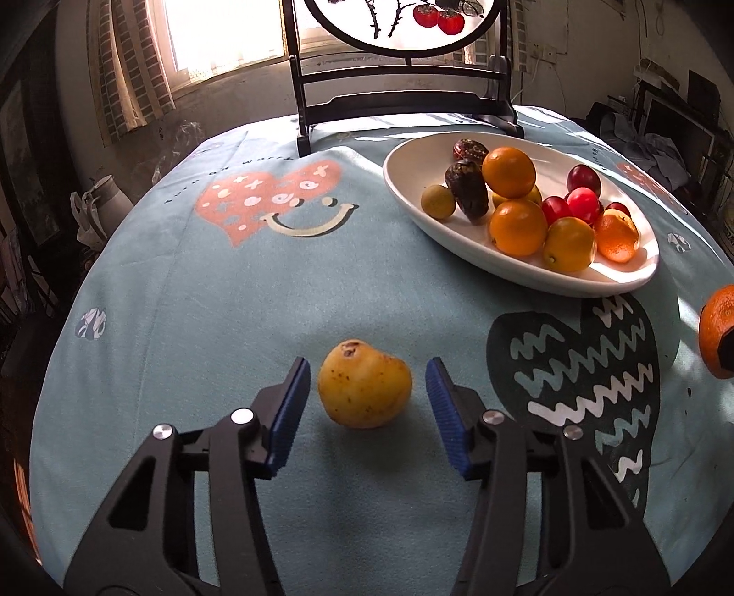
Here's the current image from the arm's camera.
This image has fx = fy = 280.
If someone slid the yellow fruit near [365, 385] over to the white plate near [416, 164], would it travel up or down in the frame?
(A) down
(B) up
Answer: (B)
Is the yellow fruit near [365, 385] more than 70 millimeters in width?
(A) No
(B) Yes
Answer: (A)
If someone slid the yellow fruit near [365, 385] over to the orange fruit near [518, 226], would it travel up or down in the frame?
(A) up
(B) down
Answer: (A)
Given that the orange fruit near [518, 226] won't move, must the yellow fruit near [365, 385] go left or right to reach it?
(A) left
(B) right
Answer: (B)
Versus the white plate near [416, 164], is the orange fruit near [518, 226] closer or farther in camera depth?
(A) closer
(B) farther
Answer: (A)
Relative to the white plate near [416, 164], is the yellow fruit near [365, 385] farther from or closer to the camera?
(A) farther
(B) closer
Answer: (B)
